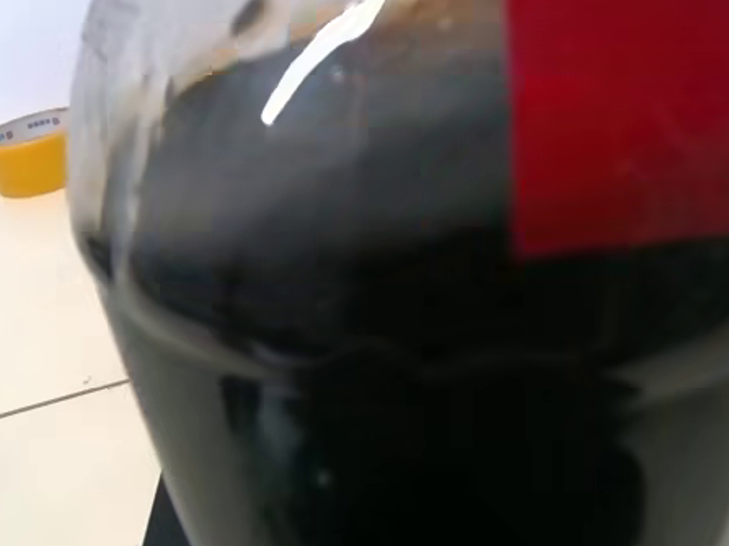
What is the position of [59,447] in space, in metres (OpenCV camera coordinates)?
(-0.101, 0.058, 0.208)

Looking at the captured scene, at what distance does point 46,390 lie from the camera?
9.17 inches

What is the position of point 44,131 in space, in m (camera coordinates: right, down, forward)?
(-0.227, -0.101, 0.440)

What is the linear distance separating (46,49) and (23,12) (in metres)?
0.031

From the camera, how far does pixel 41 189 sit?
0.404 metres

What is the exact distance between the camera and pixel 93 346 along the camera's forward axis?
254mm

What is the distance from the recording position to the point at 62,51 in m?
0.497

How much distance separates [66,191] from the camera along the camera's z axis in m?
0.402

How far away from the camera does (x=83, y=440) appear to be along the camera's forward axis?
209 mm

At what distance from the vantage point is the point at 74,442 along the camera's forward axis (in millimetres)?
209

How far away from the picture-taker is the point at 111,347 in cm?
25.2

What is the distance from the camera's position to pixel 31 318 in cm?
27.9

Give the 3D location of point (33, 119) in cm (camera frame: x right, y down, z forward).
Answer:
(-24.0, -11.2, 44.8)
